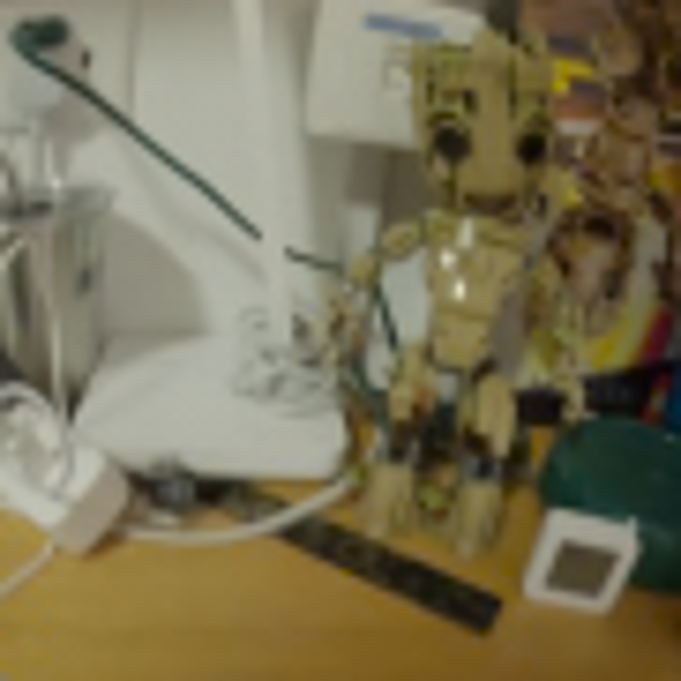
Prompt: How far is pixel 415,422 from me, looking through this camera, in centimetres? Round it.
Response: 30 centimetres

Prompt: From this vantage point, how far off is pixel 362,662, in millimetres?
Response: 230 millimetres

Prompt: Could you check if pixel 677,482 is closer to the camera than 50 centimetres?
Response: yes

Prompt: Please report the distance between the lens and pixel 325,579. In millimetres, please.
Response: 269 millimetres

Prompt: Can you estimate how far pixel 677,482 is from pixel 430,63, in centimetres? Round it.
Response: 25 centimetres

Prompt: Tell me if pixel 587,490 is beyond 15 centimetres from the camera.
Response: yes

